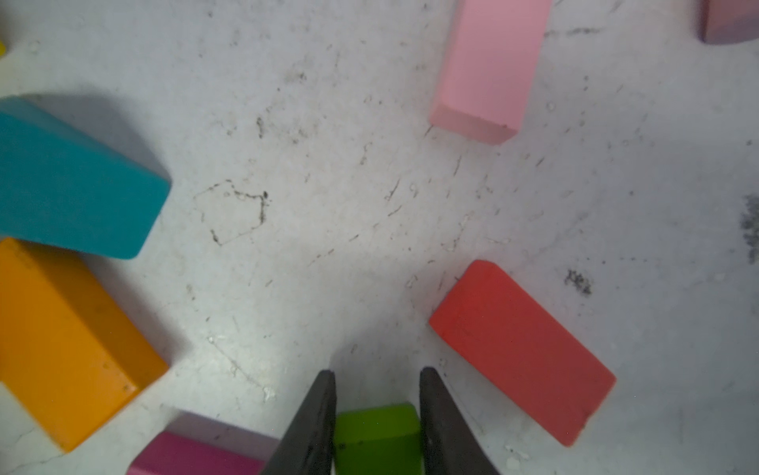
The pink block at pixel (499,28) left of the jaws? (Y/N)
N

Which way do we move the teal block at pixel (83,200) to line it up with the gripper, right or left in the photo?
right

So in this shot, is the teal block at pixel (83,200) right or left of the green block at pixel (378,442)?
left

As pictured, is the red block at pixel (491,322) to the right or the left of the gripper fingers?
right

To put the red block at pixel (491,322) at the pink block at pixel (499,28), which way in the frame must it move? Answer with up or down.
up

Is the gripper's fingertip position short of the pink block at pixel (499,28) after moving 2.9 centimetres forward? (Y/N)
Y

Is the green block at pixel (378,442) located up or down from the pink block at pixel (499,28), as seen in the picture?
down

